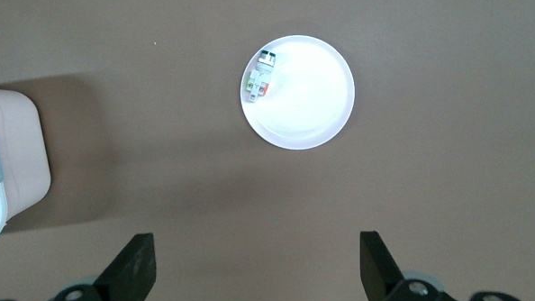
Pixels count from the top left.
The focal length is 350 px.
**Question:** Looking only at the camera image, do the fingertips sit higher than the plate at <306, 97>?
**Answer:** no

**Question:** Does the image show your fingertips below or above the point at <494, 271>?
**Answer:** above

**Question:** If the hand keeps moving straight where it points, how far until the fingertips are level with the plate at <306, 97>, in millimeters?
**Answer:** 422 mm

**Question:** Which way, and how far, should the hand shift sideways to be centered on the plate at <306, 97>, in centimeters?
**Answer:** 5.8 cm to the right

